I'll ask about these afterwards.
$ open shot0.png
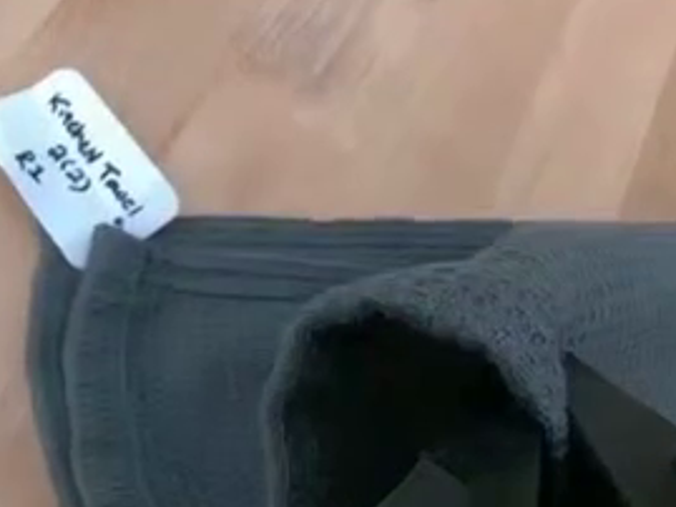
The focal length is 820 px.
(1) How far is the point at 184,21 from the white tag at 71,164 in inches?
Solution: Roughly 2.2 inches.
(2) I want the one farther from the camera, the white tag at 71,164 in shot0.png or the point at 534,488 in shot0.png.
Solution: The white tag at 71,164 in shot0.png, it's more distant.
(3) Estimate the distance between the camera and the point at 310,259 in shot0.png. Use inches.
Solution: It's roughly 9.6 inches from the lens.
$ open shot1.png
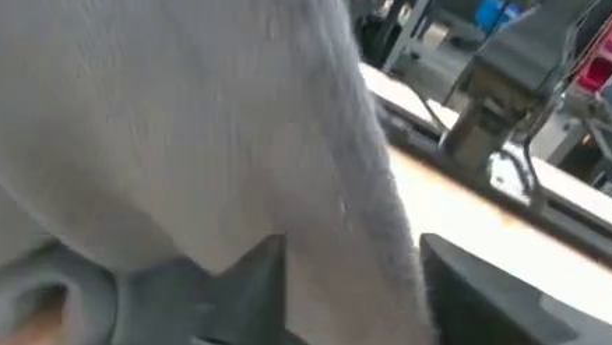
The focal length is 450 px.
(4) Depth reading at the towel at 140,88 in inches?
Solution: Around 4.4 inches.
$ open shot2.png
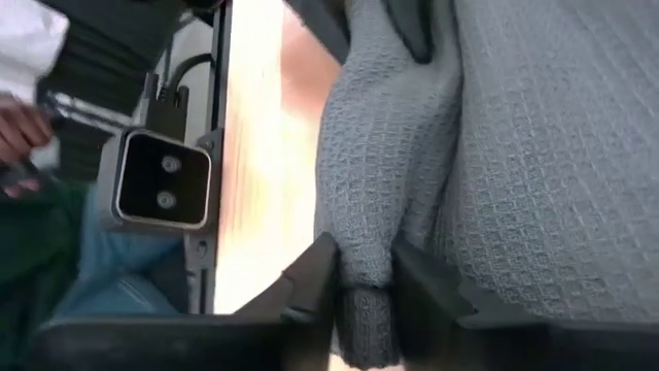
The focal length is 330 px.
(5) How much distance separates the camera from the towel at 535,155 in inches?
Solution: It's about 4.0 inches away.
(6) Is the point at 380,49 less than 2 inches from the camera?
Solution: no
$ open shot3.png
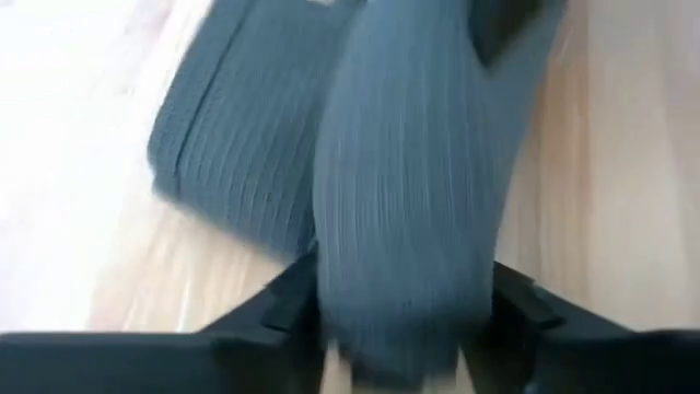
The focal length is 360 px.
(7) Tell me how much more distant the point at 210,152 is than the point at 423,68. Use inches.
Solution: Something like 1.4 inches.
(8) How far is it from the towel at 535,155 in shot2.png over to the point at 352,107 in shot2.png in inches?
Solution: I get 2.3 inches.
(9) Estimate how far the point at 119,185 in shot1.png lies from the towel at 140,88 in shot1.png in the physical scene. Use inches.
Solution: It's about 1.7 inches.
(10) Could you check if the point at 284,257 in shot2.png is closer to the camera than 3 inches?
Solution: no
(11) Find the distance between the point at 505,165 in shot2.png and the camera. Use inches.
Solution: Maybe 4.1 inches.
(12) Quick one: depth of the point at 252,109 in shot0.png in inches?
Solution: Roughly 10.0 inches from the viewpoint.
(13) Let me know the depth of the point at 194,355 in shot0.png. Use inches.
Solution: That's 9.0 inches.
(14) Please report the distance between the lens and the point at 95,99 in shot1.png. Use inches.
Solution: Close to 4.7 inches.
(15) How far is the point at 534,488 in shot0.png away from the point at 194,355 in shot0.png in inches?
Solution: It's about 6.7 inches.
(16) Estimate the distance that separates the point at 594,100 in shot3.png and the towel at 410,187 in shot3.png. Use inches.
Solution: They're about 4.0 inches apart.
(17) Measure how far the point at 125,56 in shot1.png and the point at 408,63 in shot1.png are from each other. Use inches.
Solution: About 102.2 inches.
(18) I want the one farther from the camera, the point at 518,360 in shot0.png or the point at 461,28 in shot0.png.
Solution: I think the point at 461,28 in shot0.png.
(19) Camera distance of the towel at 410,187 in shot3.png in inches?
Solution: 2.9 inches.
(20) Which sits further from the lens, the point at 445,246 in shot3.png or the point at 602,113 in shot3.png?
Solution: The point at 602,113 in shot3.png, by depth.
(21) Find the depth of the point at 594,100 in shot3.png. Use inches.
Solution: The camera is 5.1 inches from the point at 594,100 in shot3.png.
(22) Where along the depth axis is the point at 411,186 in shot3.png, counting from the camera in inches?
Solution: I'd say 2.9 inches.
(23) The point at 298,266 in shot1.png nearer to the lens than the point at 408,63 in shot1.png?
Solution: yes
